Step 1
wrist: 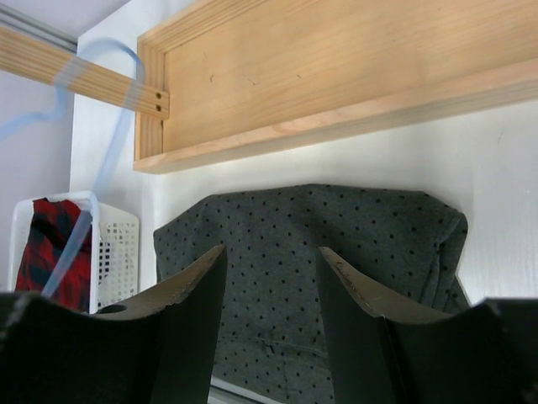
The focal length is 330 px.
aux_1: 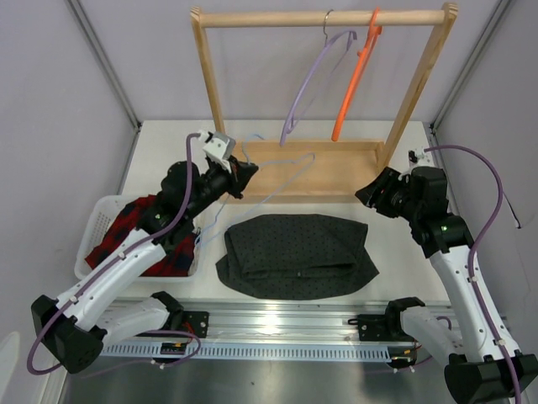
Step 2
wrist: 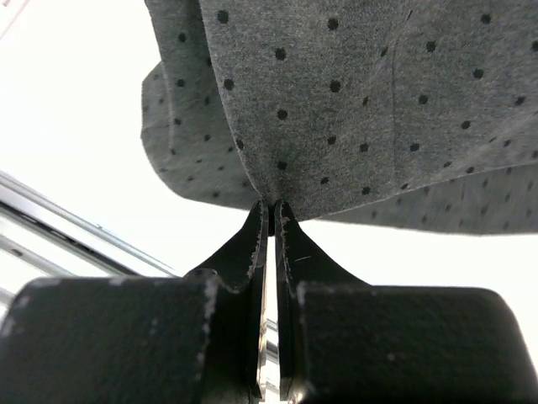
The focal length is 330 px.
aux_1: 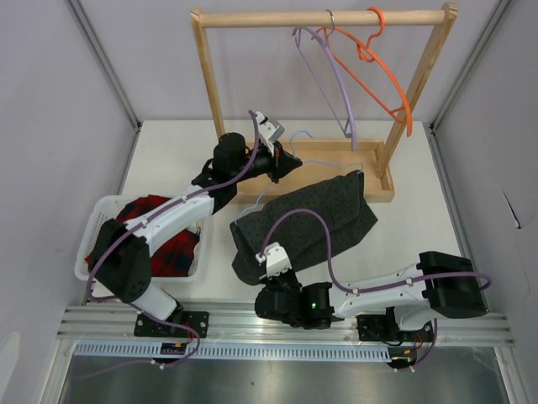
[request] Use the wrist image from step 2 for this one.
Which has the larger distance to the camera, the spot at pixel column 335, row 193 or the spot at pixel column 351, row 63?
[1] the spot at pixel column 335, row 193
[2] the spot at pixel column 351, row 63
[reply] [1] the spot at pixel column 335, row 193
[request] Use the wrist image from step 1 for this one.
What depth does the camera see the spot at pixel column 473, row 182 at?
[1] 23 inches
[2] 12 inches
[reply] [2] 12 inches
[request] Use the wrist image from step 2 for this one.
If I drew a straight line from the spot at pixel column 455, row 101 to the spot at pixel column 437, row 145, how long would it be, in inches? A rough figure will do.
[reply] 1 inch
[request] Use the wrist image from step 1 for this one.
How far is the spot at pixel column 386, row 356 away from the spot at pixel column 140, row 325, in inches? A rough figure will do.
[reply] 2 inches
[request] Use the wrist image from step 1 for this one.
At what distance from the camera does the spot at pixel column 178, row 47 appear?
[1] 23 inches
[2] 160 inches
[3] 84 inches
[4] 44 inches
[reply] [1] 23 inches
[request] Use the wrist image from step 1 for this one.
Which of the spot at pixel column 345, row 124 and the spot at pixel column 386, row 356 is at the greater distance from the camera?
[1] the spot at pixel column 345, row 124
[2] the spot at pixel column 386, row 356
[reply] [1] the spot at pixel column 345, row 124
